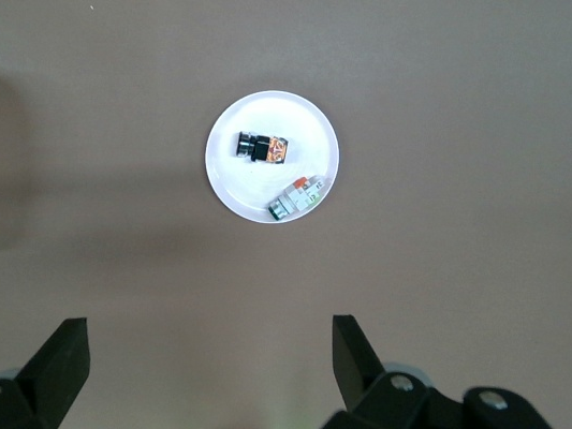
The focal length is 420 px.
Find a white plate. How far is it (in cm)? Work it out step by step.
Location: (246, 185)
Endpoints: (205, 157), (338, 157)
Size in the image = 338 − 205 = 133 px
True size ≈ 18.5 cm
Distance from the camera = focal length × true size / size in the image = 420 × 18.5 / 133 = 58.4 cm
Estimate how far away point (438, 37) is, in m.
0.567
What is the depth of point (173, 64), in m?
0.571
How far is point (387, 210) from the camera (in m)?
0.602
